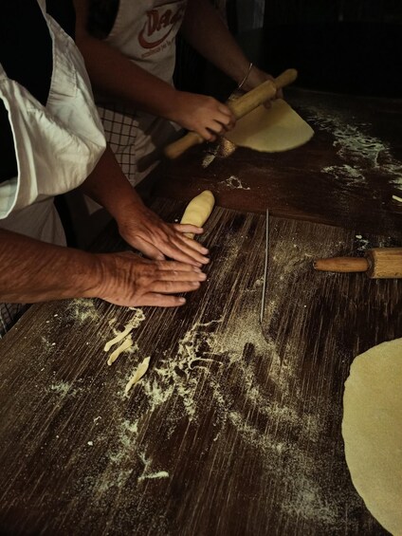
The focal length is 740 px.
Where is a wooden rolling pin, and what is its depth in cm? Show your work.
Position in the image: (236, 109)
Endpoints: (166, 156), (297, 71)
Apparent size = √((297 − 166)² + (156 − 71)²) = 156 px
True size ≈ 39.7 cm
Depth = focal length × true size ÷ apparent size = 740 × 39.7 ÷ 156 = 188.3 cm
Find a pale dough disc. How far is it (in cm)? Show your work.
Position in the image: (271, 129)
Endpoints: (225, 136), (310, 126)
Apparent size = √((310 − 225)² + (136 − 126)²) = 86 px
True size ≈ 22.4 cm
Depth = focal length × true size ÷ apparent size = 740 × 22.4 ÷ 86 = 192.7 cm
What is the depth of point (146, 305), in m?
1.463
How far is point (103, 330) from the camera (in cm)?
142.5
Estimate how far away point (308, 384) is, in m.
1.348
